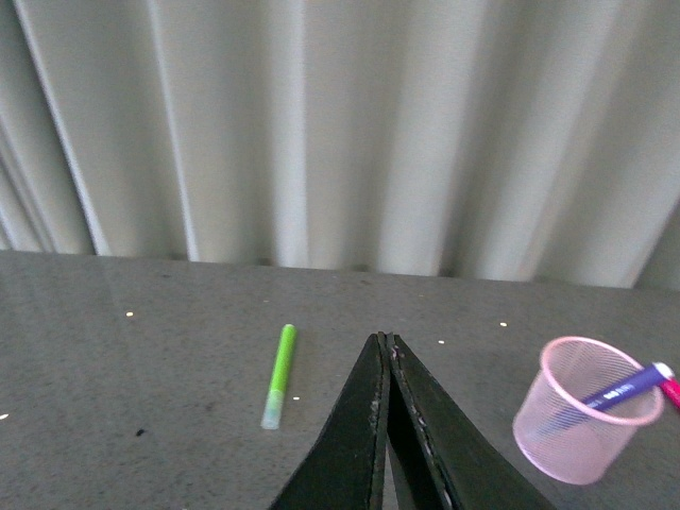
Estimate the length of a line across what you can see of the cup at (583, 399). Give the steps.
Real span: about 12.7 cm
Opposite edges: (528, 459), (626, 355)
Span in pixels = sqrt((626 - 528)^2 + (459 - 355)^2) = 143 px
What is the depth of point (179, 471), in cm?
35.6
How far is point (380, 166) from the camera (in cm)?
56.2
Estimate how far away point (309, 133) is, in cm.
50.0
